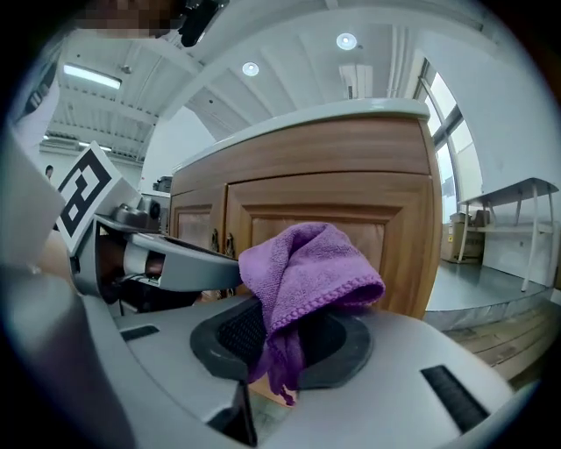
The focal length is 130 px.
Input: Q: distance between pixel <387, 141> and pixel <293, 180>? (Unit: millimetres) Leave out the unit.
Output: 118
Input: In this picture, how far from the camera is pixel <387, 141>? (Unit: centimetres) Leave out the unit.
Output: 10.8
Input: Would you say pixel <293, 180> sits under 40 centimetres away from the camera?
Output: yes
